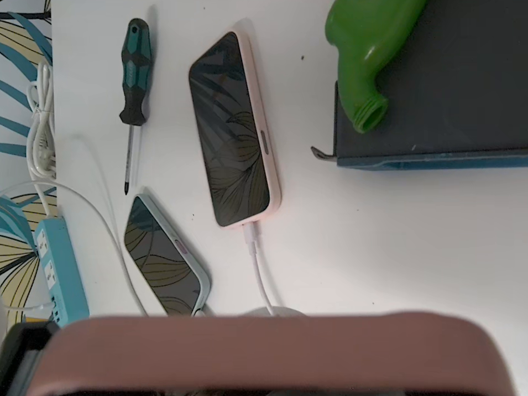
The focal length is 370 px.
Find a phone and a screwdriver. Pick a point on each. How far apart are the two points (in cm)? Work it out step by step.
Phone: at (225, 93), depth ≈ 32.5 cm
Screwdriver: at (136, 56), depth ≈ 38.9 cm
Offset across the image ≈ 11.7 cm
Depth offset = 38.9 - 32.5 = 6.4 cm
Distance = sqrt(offset across the image^2 + depth offset^2) = sqrt(11.7^2 + 6.4^2) = 13.3 cm
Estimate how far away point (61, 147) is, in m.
0.58
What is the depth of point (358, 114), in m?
0.19
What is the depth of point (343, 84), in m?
0.19
